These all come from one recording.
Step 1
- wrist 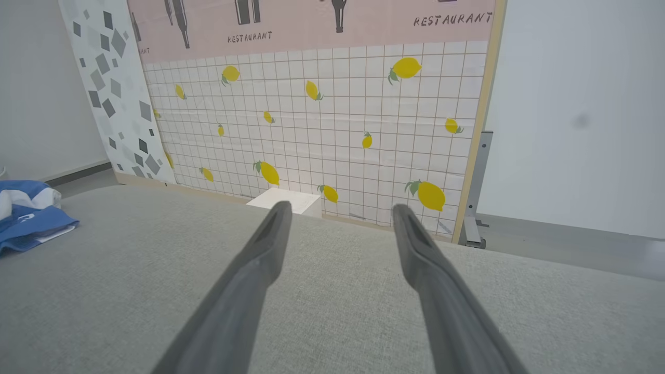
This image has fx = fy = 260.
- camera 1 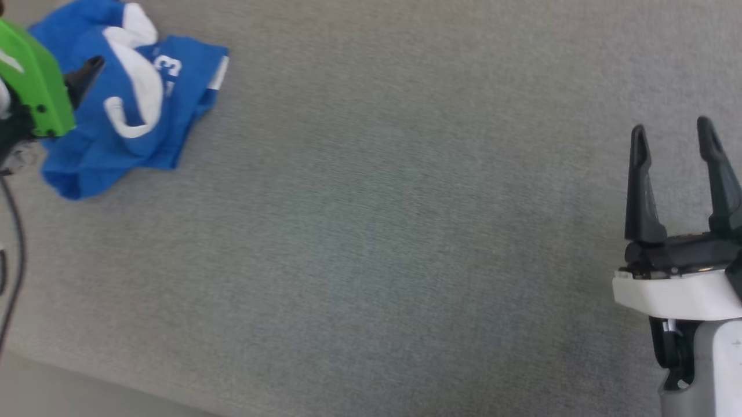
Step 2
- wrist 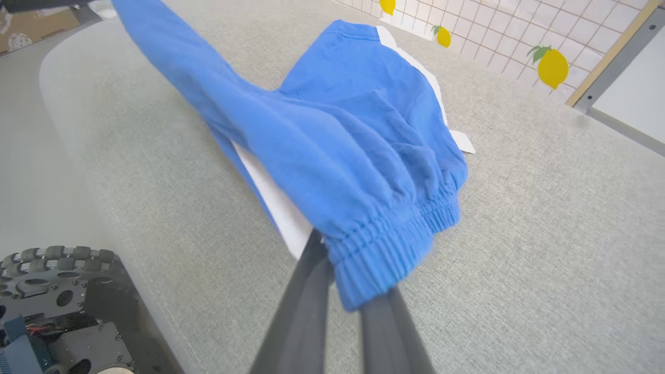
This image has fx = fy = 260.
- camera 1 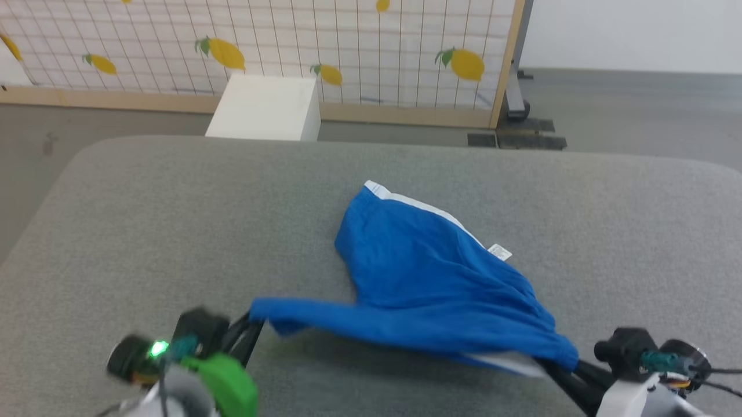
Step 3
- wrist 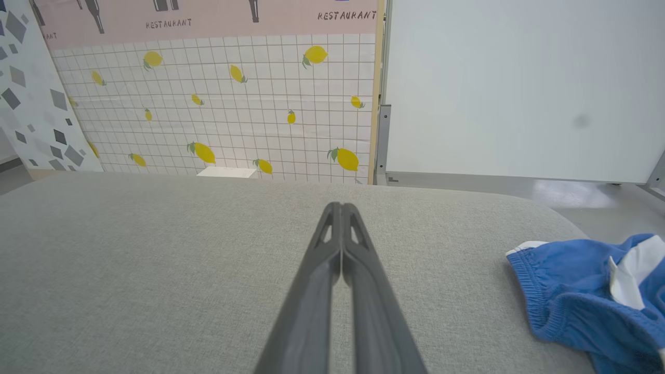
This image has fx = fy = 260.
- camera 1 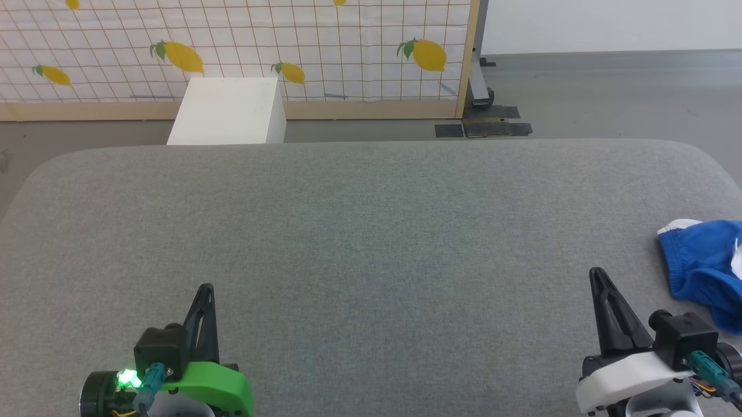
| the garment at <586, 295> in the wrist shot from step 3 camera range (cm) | 18.9 |
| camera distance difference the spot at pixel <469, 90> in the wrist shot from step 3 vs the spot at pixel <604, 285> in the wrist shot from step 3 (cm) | 72.9 |
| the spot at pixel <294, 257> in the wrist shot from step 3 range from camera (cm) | 29.9 |
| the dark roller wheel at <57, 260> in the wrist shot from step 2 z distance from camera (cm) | 37.6 |
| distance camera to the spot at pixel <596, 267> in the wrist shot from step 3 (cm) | 22.7 |
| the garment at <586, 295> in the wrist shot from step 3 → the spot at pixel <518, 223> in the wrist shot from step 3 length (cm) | 19.2 |
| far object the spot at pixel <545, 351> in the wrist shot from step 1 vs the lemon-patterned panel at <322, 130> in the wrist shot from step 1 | lemon-patterned panel at <322, 130> in the wrist shot from step 1 |
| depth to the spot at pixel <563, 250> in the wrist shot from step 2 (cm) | 19.8 |
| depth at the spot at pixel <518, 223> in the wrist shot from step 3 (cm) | 36.4 |
